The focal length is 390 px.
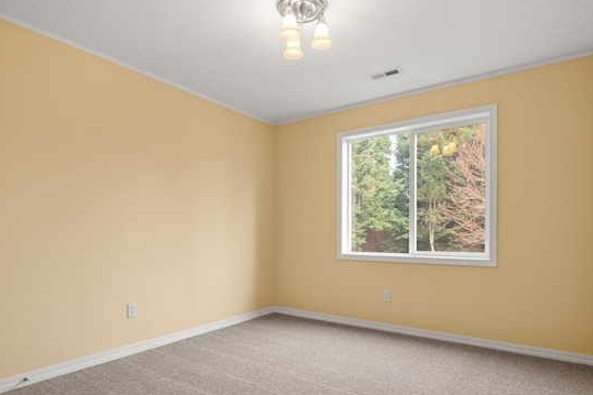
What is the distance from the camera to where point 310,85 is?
391cm

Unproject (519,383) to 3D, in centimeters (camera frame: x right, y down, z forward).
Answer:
(156, 130, 269)

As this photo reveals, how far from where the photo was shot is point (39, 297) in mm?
2757

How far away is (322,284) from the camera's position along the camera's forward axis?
15.2ft

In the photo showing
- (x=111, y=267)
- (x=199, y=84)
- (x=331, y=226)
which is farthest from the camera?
(x=331, y=226)

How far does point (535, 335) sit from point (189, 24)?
146 inches

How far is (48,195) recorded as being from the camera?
9.37 feet

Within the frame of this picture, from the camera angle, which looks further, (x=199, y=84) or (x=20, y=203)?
(x=199, y=84)

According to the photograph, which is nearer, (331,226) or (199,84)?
(199,84)

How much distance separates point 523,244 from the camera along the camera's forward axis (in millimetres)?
3372

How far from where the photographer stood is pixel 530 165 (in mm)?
3376

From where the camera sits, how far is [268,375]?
9.33 ft

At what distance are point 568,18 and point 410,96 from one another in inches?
62.7

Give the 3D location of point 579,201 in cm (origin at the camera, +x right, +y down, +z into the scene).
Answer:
(229, 4, 314)

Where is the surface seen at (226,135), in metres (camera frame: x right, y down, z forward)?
(-0.81, -0.71, 4.48)

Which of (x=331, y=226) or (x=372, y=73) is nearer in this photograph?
(x=372, y=73)

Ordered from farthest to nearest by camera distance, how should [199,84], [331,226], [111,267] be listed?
[331,226]
[199,84]
[111,267]

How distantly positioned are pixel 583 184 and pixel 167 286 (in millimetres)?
3723

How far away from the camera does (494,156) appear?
3.55 m

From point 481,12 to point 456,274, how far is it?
2.27 metres

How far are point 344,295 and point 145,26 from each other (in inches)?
130

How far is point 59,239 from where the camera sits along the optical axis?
290 centimetres

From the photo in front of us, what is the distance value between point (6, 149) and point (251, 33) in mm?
1886
